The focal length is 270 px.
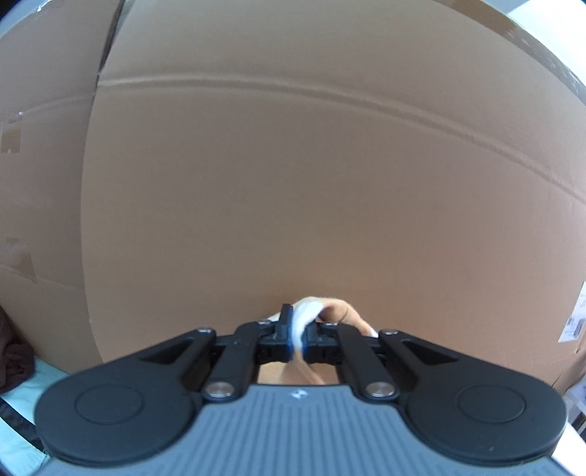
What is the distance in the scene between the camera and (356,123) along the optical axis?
15.5cm

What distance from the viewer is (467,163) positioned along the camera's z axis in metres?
0.16

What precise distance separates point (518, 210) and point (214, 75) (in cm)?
25.2

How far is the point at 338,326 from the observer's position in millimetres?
104

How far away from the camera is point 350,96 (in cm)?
15.1

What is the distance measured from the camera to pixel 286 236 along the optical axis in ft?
0.57

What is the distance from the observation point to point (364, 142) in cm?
15.9

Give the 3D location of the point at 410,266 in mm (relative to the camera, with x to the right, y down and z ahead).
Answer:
(76, 15, 183)

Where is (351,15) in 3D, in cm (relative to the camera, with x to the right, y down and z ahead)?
(3.3, -15.6, 13.5)

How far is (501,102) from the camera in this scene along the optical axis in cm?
15.3

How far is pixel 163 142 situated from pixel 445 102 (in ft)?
0.63

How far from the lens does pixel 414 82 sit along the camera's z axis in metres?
0.15

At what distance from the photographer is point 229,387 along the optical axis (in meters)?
0.06

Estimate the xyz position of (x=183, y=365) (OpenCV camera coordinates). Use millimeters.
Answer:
(-34, 34, 67)

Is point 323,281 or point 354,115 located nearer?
point 354,115

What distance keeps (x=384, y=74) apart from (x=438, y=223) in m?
0.11

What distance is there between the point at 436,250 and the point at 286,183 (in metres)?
0.12

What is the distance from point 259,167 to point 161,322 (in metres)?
0.14

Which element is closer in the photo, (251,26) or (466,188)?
(251,26)

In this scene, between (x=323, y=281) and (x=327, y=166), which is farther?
(x=323, y=281)

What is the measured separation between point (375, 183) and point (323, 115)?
0.05m
